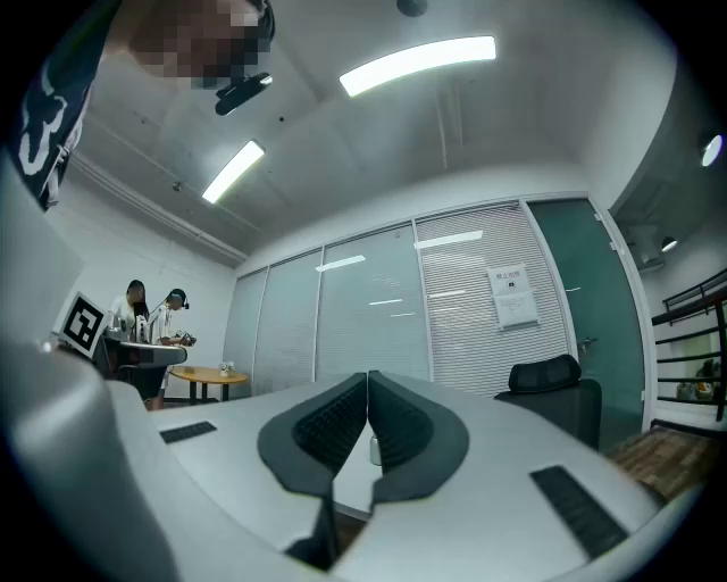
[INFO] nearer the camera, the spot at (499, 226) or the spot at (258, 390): spot at (499, 226)
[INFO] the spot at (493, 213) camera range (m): 1.27
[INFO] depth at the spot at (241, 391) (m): 1.93
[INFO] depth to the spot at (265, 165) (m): 2.02
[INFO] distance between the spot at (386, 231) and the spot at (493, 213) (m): 1.03
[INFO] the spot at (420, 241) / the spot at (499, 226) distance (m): 0.71
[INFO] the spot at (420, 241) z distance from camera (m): 1.50
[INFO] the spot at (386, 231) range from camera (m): 1.69
